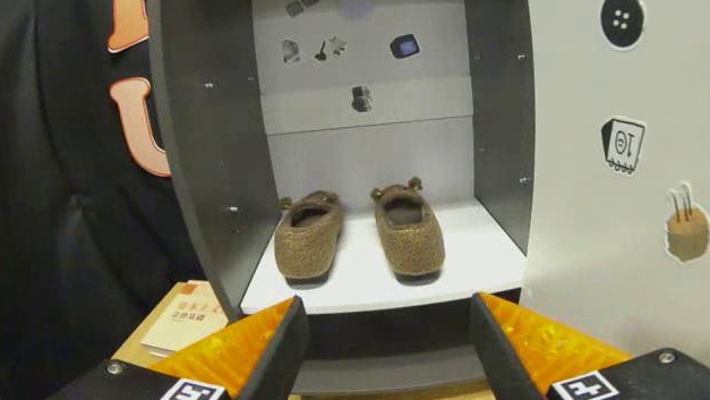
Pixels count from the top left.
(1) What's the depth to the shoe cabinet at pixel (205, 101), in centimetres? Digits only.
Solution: 35.4
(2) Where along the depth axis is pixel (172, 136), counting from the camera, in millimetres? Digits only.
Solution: 296
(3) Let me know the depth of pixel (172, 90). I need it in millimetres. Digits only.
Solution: 288
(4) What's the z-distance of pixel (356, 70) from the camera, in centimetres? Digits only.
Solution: 54.0
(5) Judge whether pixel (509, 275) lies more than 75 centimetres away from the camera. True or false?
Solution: false
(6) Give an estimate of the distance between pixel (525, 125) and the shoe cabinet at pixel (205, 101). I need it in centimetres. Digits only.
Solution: 34.6
